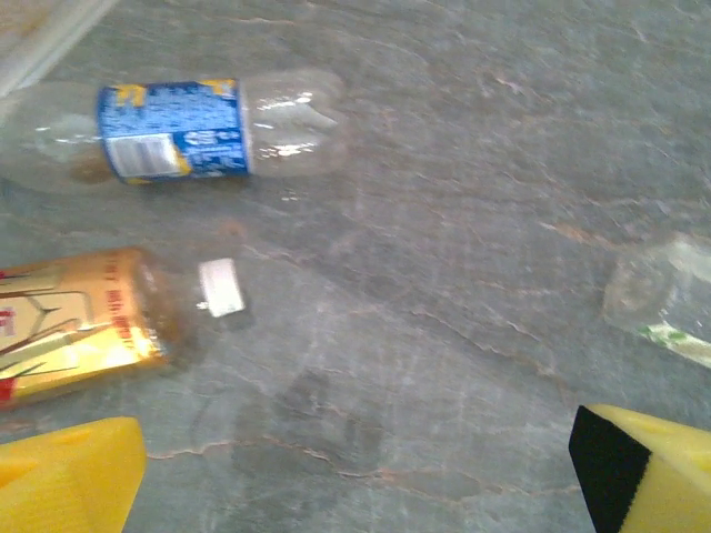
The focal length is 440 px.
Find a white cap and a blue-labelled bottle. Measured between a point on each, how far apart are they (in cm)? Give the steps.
White cap: pixel (220, 291), depth ≈ 22.8 cm
Blue-labelled bottle: pixel (72, 138), depth ≈ 24.0 cm
Offset in the image plane ≈ 12.1 cm
Depth offset = 24.0 - 22.8 = 1.2 cm
Distance = √(offset in the image plane² + depth offset²) = √(12.1² + 1.2²) = 12.2 cm
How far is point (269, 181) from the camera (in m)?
0.298
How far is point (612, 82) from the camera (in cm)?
35.6
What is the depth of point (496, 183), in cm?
31.7
